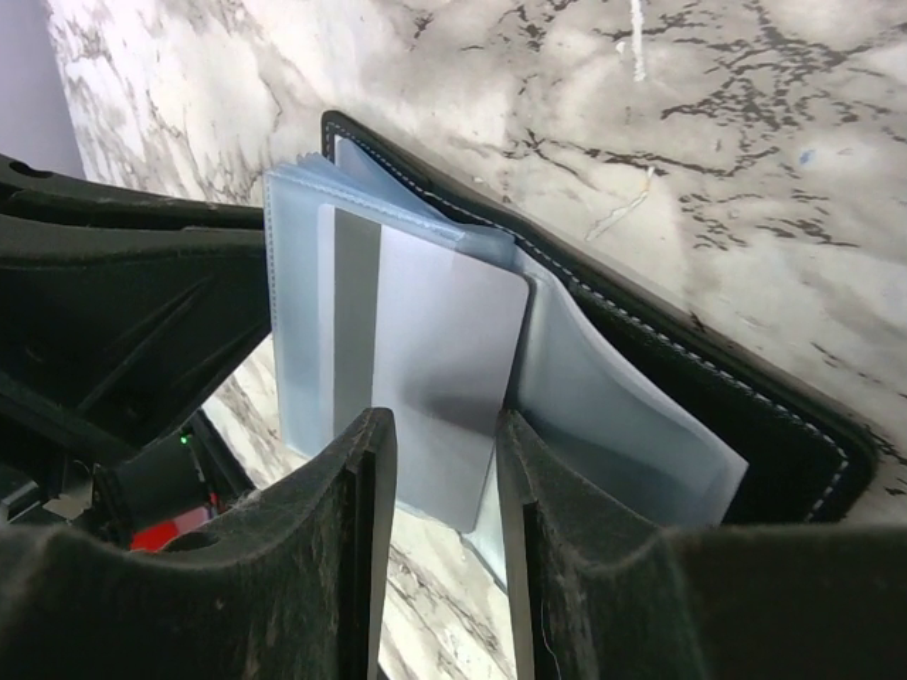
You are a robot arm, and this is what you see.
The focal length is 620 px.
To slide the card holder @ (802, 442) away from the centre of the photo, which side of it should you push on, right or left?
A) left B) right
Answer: A
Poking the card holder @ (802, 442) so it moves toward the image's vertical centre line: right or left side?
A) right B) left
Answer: A
